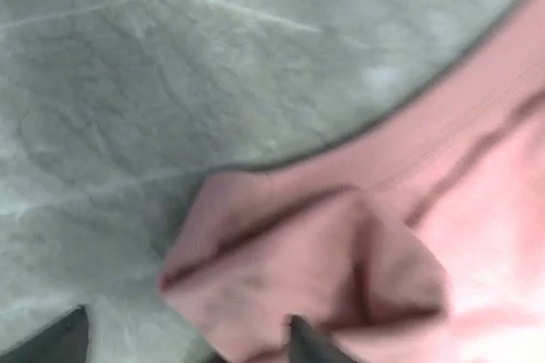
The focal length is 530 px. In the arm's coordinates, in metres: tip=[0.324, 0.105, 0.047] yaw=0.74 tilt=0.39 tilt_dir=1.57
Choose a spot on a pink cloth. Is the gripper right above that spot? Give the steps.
Pink cloth: at (460, 244)
Going straight down, the gripper lands at: (159, 246)
Offset right in the picture ≈ 0.124 m
Offset up in the picture ≈ -0.017 m
Picture right, in the arm's axes = (cos(yaw), sin(yaw)) = (cos(0.74), sin(0.74)) = (0.738, 0.674)
Picture up, in the arm's axes = (-sin(yaw), cos(yaw)) = (-0.674, 0.738)
Move = offset right × picture right + offset up × picture up = 0.124 × (0.738, 0.674) + (-0.017) × (-0.674, 0.738) = (0.103, 0.071) m
Goal = tip + move = (0.324, 0.105) + (0.103, 0.071) = (0.427, 0.176) m
Length of the move = √(0.103² + 0.071²) = 0.125 m
Lined up (within 0.02 m)? 0.125 ≥ 0.02, so no
